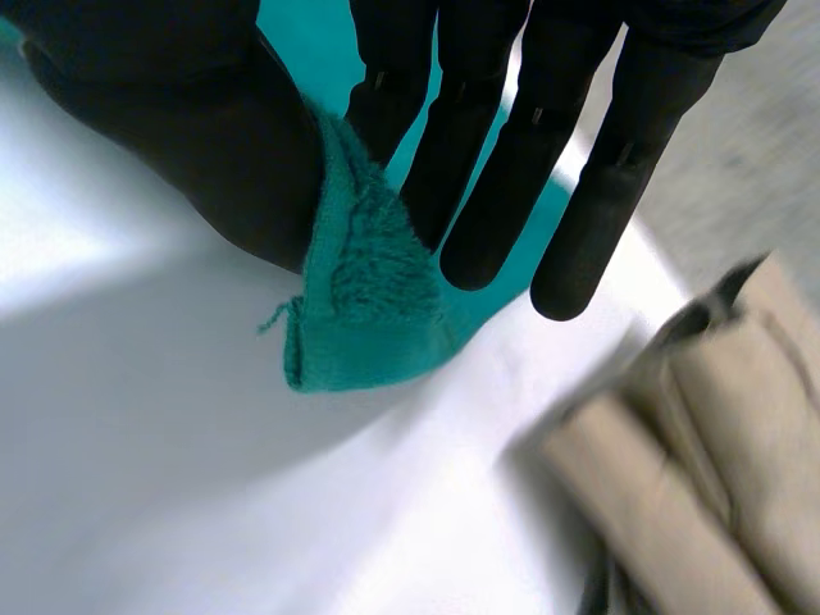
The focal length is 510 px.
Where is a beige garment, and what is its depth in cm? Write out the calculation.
Location: (633, 492)
Endpoints: (616, 557), (697, 497)
Size in pixels = sqrt((697 - 616)^2 + (557 - 497)^2) = 101 px
Actual size ≈ 3.4 cm
Distance from the camera = focal length * actual size / size in pixels = 510 * 3.4 / 101 = 17.2 cm
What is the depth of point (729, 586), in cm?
15.4
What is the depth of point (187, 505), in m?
0.13
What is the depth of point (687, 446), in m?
0.17
